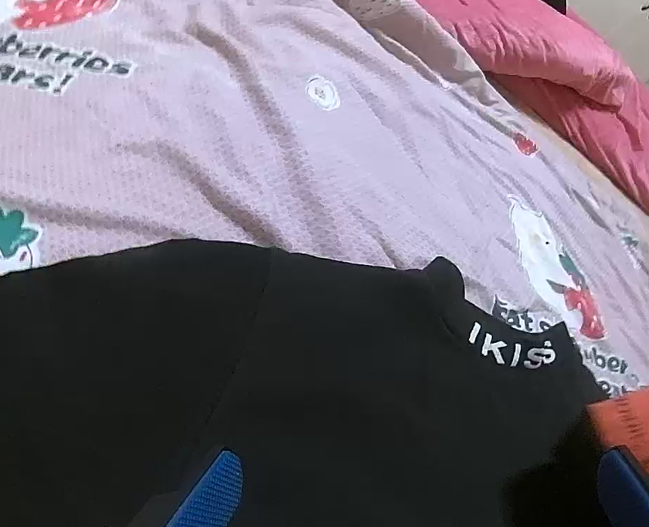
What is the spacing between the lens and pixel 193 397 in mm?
169

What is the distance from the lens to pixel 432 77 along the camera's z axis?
1.681 feet

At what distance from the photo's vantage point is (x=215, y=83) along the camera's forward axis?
0.290m

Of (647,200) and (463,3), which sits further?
(647,200)

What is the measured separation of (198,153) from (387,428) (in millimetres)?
189

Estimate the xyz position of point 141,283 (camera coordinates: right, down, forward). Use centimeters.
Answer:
(-8.3, 0.6, 18.5)

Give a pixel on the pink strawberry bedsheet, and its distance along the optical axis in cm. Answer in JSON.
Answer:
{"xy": [219, 151], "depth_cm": 25.8}

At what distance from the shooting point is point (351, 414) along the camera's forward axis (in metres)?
0.200

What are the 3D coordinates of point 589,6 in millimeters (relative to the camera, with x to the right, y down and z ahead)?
(1391, -1585, 1876)

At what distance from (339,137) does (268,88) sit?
0.222 ft

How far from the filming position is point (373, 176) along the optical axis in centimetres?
33.3

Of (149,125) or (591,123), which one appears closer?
(149,125)

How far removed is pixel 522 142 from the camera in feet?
1.831

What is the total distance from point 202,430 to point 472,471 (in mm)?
152

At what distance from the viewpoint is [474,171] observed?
42.4cm

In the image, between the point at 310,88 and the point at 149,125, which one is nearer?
the point at 149,125

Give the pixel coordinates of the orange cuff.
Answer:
[640,427]

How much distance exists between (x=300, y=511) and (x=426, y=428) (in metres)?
0.094

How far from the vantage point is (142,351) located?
0.170 meters

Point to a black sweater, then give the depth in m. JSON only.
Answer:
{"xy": [346, 420], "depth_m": 0.196}
